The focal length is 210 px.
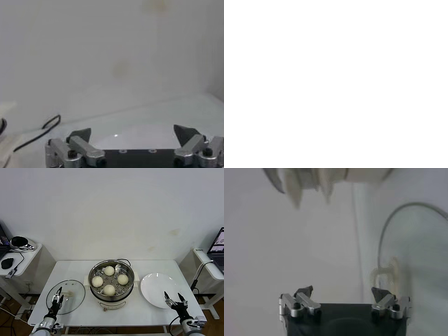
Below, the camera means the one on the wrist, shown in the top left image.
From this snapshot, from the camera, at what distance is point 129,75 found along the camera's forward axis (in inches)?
26.54

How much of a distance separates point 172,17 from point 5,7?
0.504 metres

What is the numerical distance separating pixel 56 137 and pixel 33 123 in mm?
131

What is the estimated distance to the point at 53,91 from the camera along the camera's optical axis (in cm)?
69.5

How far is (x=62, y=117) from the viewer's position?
721 millimetres

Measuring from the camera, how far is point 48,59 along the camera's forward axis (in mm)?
668

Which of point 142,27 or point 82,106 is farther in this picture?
point 82,106

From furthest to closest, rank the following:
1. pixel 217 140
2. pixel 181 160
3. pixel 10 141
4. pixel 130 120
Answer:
pixel 130 120, pixel 10 141, pixel 217 140, pixel 181 160

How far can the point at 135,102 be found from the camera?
699 mm

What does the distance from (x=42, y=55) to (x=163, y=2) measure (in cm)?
41.2

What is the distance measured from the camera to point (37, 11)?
2.050ft

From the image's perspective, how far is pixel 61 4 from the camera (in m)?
0.618

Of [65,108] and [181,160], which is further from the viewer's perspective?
[65,108]

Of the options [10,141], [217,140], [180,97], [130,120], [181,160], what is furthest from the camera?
[180,97]

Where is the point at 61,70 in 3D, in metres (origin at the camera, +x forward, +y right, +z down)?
(0.676, -0.163, -0.043)

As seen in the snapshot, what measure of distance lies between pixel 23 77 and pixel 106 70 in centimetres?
27.5

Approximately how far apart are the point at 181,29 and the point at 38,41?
1.468 ft

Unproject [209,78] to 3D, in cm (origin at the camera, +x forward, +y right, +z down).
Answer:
(67.3, 32.9, -2.0)

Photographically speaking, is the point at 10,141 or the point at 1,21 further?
the point at 1,21

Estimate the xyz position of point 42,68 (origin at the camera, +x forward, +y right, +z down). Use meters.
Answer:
(0.676, -0.223, -0.049)

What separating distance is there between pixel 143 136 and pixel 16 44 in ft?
1.575

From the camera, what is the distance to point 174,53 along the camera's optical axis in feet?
2.141

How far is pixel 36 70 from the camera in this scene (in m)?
0.679
